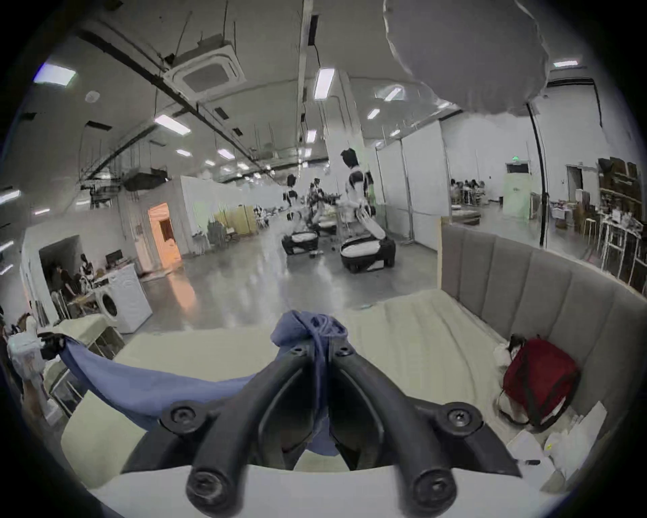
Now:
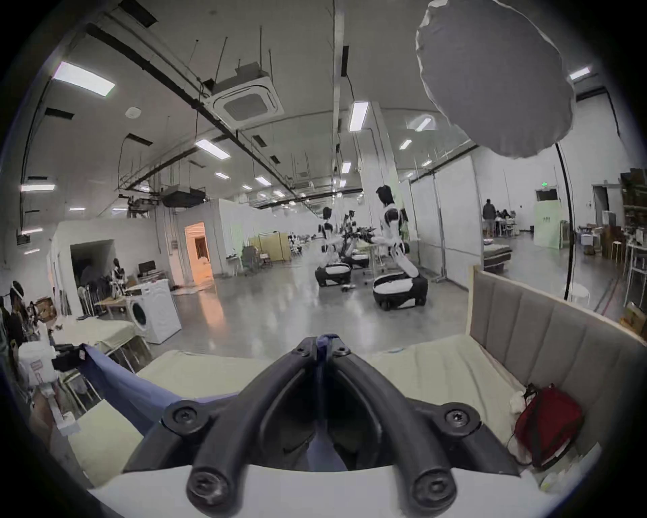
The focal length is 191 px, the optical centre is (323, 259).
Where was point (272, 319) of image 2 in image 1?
[242, 292]
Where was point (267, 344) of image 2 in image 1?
[241, 318]
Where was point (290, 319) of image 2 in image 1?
[260, 290]
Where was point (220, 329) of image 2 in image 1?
[192, 309]
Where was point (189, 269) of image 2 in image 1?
[156, 253]
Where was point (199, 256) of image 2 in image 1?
[166, 239]
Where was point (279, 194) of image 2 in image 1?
[243, 167]
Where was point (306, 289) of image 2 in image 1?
[275, 260]
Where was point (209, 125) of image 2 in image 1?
[168, 101]
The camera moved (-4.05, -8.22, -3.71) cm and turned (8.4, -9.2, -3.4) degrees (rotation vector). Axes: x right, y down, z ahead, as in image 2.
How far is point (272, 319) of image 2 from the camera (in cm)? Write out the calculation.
In image 1: (242, 292)
Lens distortion: small
Corrected for the turn = (242, 292) rotated by (-8.4, 9.2, 3.4) degrees = (272, 315)
Disparity in y = 315 - 319 = -4 px, too small to triangulate
Estimated depth ≈ 264.6 cm
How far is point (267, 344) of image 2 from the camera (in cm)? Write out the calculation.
In image 1: (241, 318)
Lens distortion: too large to triangulate
Estimated depth ≈ 196.0 cm
